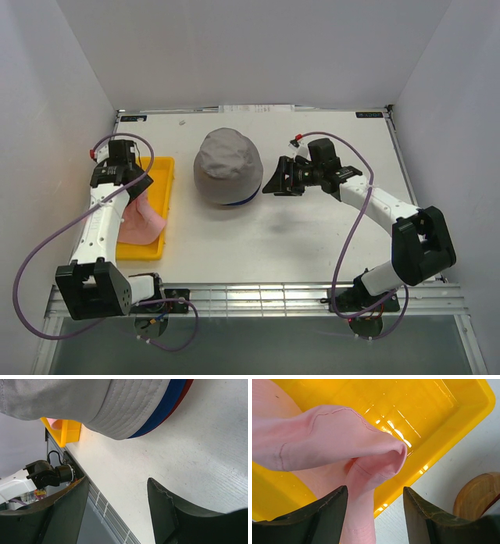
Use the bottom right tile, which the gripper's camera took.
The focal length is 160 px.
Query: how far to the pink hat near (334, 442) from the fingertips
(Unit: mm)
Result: 56
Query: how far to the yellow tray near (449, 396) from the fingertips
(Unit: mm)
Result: 232
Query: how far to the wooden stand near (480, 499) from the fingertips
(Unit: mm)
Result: 266
